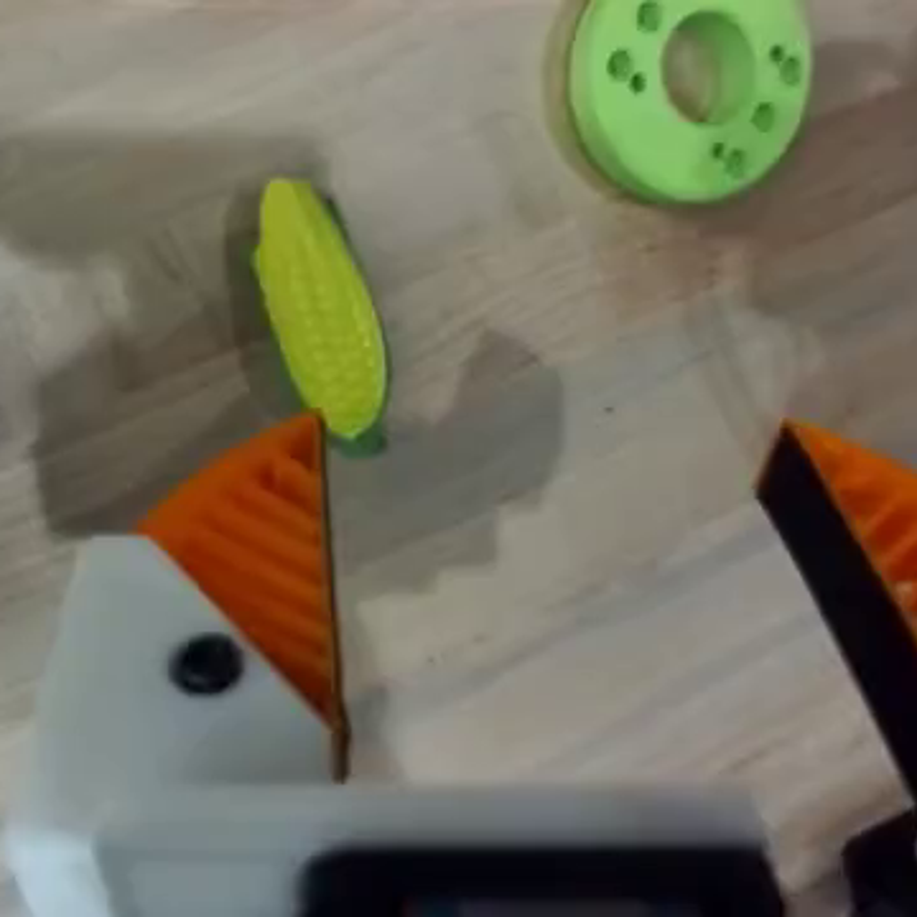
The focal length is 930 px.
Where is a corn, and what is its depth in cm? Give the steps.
Position in the image: (319, 312)
Endpoints: (277, 180), (369, 455)
Apparent size = √((369 - 277)² + (455 - 180)²) = 290 px
Physical size ≈ 9.7 cm
Distance = focal length × physical size / apparent size = 930 × 9.7 / 290 = 31.1 cm
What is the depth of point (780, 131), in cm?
34.6
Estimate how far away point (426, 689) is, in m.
0.35
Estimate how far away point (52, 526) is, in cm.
31.0
